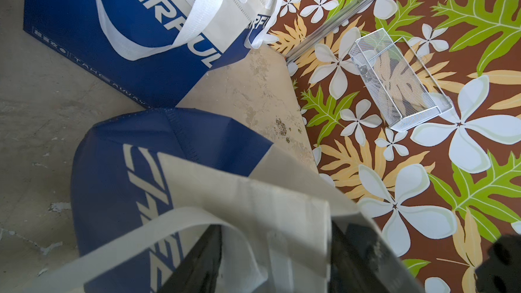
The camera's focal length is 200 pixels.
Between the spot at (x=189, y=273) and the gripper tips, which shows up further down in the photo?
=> the spot at (x=189, y=273)
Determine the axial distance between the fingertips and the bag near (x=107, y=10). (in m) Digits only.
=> 0.202
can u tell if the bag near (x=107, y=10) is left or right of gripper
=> left
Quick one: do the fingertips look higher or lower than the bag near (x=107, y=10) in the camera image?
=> lower
